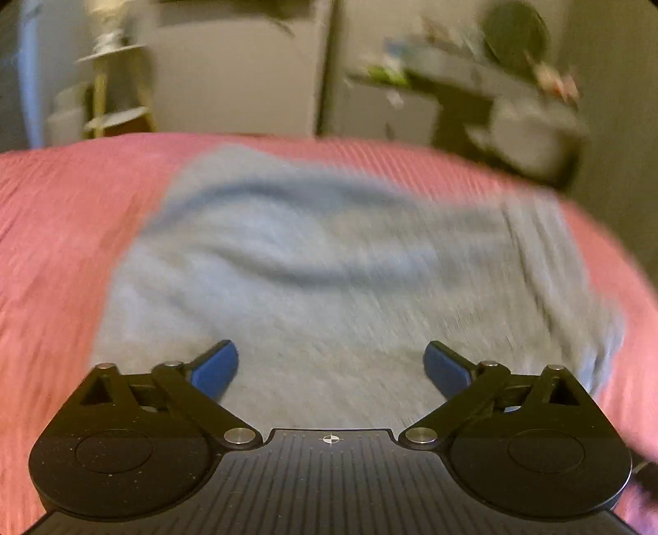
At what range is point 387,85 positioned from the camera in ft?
3.85

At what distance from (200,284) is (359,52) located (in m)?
1.68

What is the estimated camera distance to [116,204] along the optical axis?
27.3 cm

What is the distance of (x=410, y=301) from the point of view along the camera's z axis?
0.586 ft

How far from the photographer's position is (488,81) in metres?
1.11

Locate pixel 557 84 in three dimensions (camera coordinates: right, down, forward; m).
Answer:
(1.275, -1.064, 1.153)

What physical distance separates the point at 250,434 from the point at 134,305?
0.12 m

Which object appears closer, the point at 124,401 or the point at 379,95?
the point at 124,401

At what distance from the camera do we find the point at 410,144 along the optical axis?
1349 mm

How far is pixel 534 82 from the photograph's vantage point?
1124 millimetres

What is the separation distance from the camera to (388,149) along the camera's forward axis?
0.45 m

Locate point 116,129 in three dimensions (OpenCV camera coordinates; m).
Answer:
(-1.227, -0.821, 1.320)

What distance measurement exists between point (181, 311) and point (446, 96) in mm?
1480

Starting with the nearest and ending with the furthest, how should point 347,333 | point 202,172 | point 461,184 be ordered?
point 347,333, point 202,172, point 461,184

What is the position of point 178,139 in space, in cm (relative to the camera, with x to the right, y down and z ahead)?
(-22.9, -20.0, 39.6)

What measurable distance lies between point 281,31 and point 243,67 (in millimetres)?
306

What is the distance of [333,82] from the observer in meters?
1.32

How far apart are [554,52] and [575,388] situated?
2169mm

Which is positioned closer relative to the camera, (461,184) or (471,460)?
(471,460)

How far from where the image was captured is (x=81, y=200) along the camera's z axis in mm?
277

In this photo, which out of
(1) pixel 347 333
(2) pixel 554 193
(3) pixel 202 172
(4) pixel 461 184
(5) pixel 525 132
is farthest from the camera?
(2) pixel 554 193

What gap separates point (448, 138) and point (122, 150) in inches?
55.22

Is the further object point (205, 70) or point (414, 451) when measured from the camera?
point (205, 70)
